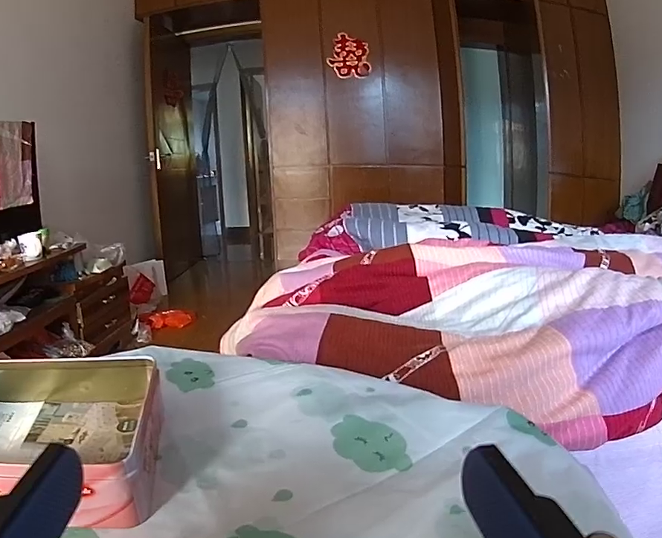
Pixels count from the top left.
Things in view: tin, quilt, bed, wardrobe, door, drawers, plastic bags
Operator: Need depth of the patchwork quilt seen at <579, 316> from the camera. In meters, please.
Robot: 0.57 metres
Operator: Quick one: depth of the point at <133, 157>? In meters, please.
Robot: 2.85 metres
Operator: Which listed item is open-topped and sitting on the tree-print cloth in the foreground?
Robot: Tin
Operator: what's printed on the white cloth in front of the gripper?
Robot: It has green cartoon trees or clouds with little faces, plus small leaf shapes.
Operator: Give me the depth of the point at <114, 16>. In meters, please.
Robot: 2.53 metres
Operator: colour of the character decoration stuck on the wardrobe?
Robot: Red with a gold-ish edge
